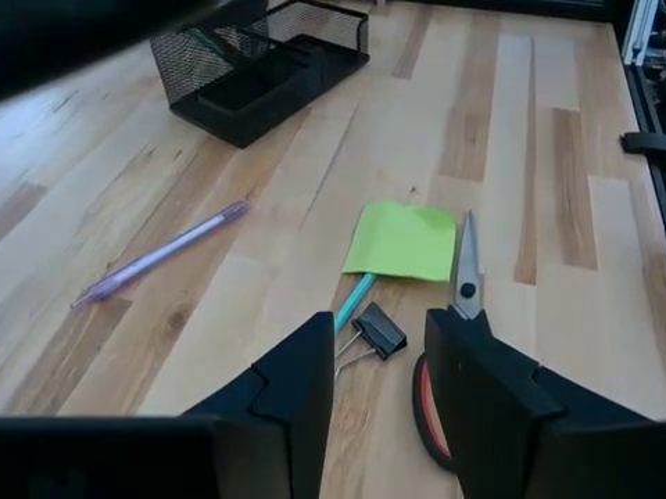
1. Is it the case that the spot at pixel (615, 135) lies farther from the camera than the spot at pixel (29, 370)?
Yes
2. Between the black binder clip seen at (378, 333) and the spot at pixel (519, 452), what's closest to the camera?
Pretty sure it's the spot at pixel (519, 452).
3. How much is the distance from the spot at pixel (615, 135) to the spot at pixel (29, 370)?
Around 52.1cm.
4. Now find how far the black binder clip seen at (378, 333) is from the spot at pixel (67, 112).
Close to 40.2cm.
